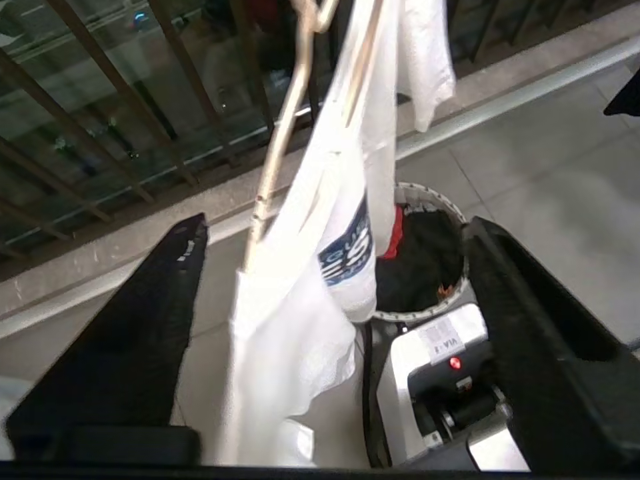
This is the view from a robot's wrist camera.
camera-to-point (3, 307) distance: 1.26 metres
point (321, 445) distance from viewpoint: 1.30 metres
point (472, 347) observed depth: 1.17 metres
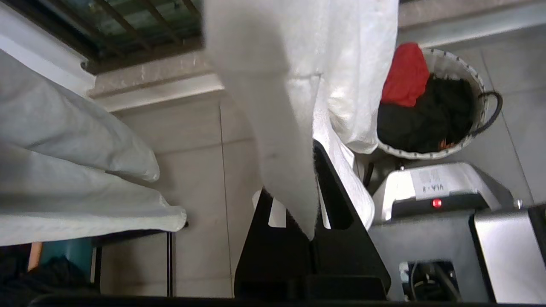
camera-to-point (53, 65) distance: 1.11 metres
point (445, 184) distance from viewpoint: 0.90 metres
point (187, 160) observed depth: 1.34 metres
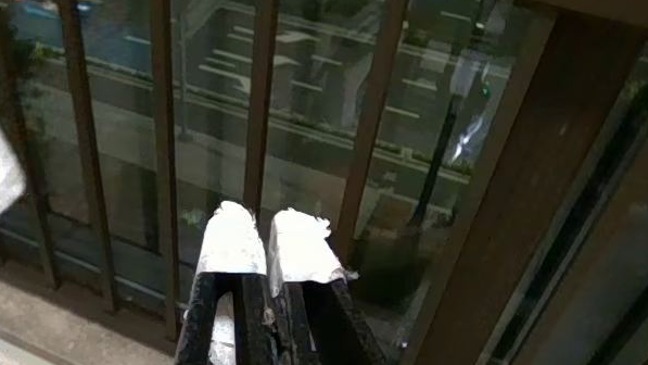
camera-to-point (126, 153) distance: 1.03 metres
point (352, 167) distance from viewpoint: 0.85 metres
point (515, 302) observed depth: 0.92 metres
